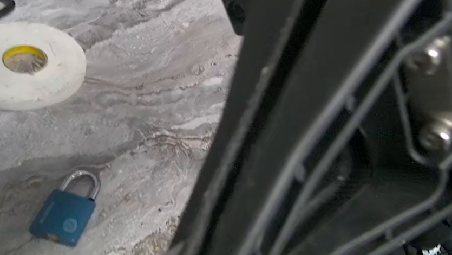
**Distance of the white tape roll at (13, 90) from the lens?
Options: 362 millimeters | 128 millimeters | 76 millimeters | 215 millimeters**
362 millimeters

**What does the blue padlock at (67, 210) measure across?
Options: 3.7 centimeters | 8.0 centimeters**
3.7 centimeters

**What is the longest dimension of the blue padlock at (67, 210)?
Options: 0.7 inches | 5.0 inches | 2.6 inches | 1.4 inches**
2.6 inches

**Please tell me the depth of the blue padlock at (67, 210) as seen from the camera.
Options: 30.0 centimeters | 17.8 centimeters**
30.0 centimeters

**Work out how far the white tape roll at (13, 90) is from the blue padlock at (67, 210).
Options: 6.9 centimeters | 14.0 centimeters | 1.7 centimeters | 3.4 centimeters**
14.0 centimeters

